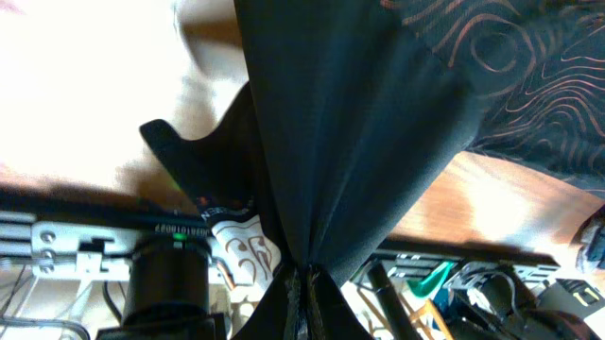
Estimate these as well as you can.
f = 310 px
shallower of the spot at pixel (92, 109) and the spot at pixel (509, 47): spot at pixel (92, 109)
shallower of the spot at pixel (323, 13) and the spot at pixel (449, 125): spot at pixel (323, 13)
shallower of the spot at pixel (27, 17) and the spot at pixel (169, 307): spot at pixel (27, 17)
